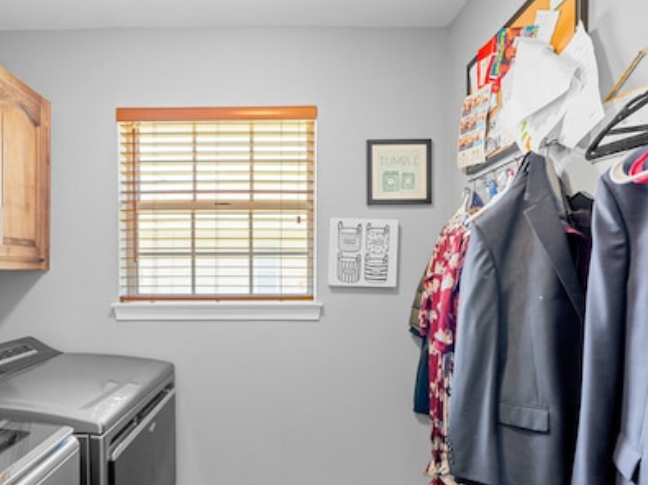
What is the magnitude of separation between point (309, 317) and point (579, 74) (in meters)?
1.42

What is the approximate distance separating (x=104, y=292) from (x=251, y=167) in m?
0.92

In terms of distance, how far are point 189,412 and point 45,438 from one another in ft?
3.39

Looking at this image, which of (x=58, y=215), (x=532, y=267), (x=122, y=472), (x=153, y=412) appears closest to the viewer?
(x=532, y=267)

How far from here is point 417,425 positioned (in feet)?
7.36

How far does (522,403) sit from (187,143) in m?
1.80

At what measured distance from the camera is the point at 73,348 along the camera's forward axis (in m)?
2.15

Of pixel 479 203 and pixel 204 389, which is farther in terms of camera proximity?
pixel 204 389

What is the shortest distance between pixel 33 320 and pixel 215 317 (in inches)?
34.2

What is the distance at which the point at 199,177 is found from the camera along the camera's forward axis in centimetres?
227

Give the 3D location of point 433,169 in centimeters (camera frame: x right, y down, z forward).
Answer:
(51, -34, 230)

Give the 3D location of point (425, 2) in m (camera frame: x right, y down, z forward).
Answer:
(0.42, -1.02, 2.13)

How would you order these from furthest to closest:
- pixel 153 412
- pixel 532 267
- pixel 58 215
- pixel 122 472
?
pixel 58 215
pixel 153 412
pixel 122 472
pixel 532 267

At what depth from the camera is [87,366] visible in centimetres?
190

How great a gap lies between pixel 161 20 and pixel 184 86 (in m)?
0.30

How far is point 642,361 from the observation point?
851mm

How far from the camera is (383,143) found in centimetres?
229

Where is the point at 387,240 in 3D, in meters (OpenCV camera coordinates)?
(0.29, -0.01, 2.26)

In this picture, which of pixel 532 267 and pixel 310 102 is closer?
pixel 532 267

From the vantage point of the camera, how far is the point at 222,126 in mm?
2276

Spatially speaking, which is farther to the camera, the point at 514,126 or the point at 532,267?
the point at 514,126

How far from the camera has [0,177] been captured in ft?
5.73

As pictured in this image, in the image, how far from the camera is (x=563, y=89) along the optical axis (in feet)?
4.26
